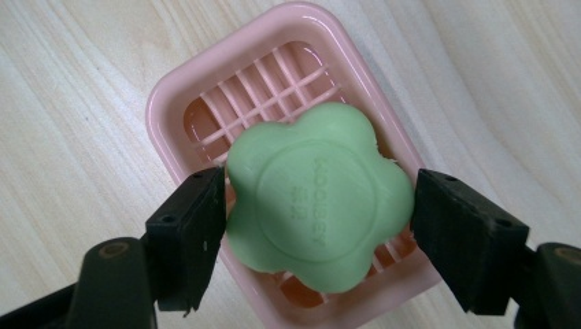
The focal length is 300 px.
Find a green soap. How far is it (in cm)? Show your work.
Location: (324, 204)
Endpoints: (320, 104), (320, 291)
Size in the image = 291 - 104 = 187 px
True size: about 6.2 cm
Distance from the camera = focal length * true size / size in the image = 300 * 6.2 / 187 = 9.9 cm
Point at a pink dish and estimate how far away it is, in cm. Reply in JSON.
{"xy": [285, 66], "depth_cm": 12.7}
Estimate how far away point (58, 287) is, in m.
0.154
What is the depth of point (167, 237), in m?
0.065
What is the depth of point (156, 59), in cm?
14.4
